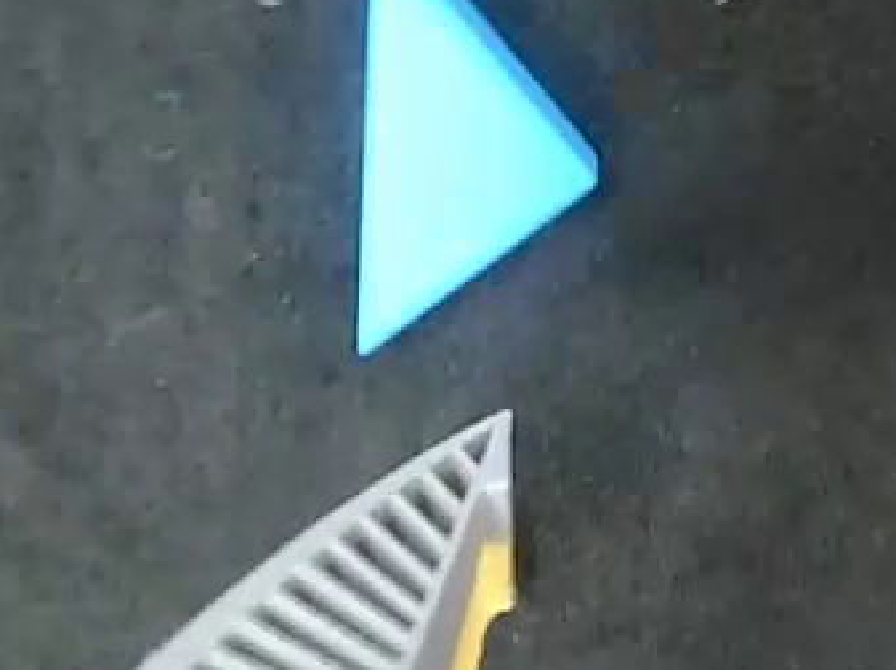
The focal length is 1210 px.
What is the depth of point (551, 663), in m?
0.16
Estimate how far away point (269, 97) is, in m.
0.13
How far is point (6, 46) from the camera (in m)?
0.12
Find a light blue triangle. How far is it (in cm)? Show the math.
Pixel: (450, 150)
Endpoints: (363, 133), (586, 139)
Size in the image = √((586 - 363)² + (139 - 133)²) = 223 px
Real size ≈ 2.3 cm
Distance from the camera = focal length × real size / size in the image = 1210 × 2.3 / 223 = 12.5 cm
